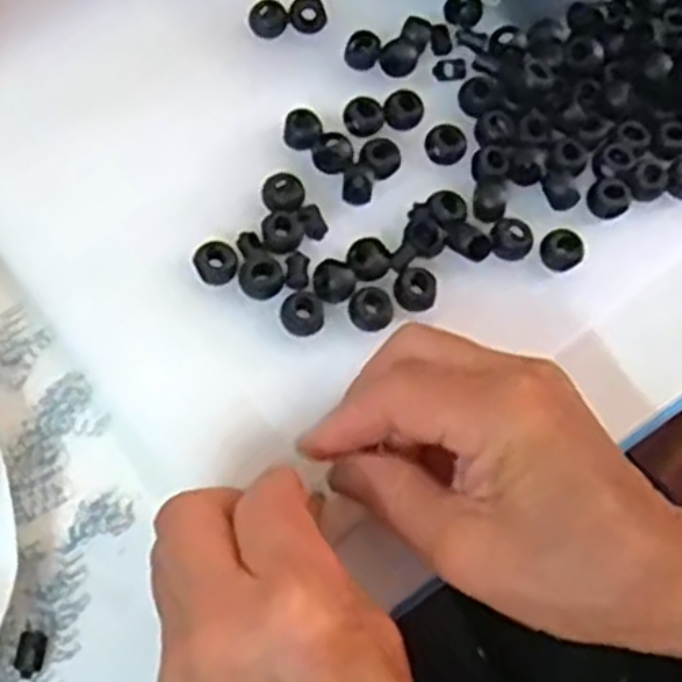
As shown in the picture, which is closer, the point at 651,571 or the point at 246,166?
the point at 651,571

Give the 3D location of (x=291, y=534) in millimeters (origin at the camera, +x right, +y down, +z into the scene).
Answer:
(-15, 57, 292)

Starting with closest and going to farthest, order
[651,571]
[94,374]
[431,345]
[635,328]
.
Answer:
[651,571]
[431,345]
[94,374]
[635,328]

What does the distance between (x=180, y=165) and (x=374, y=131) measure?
0.087 m

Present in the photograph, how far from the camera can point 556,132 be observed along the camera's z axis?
1.416 ft

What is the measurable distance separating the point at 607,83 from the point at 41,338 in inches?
10.74

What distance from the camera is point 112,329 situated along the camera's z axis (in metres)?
0.385

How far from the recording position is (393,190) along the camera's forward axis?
0.419 meters

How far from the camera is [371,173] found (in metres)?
0.414

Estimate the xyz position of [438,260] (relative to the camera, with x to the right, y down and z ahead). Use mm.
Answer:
(40, -33, 404)

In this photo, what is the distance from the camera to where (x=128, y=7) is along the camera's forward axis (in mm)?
440

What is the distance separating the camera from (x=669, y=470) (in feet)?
3.654

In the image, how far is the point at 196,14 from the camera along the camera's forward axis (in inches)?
17.43

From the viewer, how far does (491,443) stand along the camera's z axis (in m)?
0.306

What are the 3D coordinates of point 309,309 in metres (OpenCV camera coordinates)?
(-0.013, -0.013, 0.385)

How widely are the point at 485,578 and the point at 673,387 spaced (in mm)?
154

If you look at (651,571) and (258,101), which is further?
(258,101)

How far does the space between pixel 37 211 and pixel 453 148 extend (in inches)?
7.10

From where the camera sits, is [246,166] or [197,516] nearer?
[197,516]

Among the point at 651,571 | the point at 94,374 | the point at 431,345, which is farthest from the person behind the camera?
the point at 94,374

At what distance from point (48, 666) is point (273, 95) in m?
0.250

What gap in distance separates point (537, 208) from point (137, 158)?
0.561 ft

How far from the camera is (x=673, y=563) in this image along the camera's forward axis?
0.993 ft
